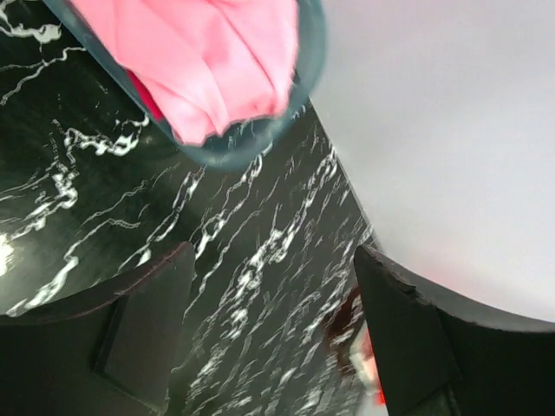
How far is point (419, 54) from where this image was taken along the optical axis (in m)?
0.373

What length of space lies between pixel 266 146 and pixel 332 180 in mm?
175

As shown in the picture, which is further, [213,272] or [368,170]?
[368,170]

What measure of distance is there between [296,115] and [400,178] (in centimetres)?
20.1

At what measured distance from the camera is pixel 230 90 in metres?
0.297

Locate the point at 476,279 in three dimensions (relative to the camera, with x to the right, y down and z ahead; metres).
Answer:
(0.393, 0.136, 0.667)

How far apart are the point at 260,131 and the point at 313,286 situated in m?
0.300

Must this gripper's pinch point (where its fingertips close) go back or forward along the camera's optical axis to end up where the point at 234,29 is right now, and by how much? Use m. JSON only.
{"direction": "forward", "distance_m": 0.139}

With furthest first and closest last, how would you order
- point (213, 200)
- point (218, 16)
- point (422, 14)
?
point (213, 200) → point (422, 14) → point (218, 16)

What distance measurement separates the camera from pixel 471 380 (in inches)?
2.43

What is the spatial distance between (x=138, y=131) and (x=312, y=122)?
0.284 m

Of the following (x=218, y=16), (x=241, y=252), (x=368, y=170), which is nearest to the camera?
(x=218, y=16)

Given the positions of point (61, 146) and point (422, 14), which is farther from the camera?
point (422, 14)

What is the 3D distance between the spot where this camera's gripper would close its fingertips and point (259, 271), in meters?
0.365

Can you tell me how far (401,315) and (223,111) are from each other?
0.831ft

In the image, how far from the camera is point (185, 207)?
39.7 cm

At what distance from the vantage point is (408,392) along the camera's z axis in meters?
0.090

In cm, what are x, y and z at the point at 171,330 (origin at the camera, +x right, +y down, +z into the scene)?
(-3.9, 4.3, 12.1)

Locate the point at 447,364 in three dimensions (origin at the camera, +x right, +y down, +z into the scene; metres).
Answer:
(0.035, 0.032, 0.070)

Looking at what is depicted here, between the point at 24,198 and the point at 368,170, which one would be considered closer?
the point at 24,198

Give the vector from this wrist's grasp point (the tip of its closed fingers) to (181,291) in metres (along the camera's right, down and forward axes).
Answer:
(-0.037, 0.013, -0.016)

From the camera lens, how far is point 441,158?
1.551 feet

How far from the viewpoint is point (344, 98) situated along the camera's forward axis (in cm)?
48.5

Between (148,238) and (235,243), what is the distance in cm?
12.5

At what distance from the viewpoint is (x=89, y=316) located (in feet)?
0.231

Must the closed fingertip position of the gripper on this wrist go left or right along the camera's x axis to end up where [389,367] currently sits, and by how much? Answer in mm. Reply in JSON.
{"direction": "right", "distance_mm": 37}

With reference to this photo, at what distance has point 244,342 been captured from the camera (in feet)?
1.654
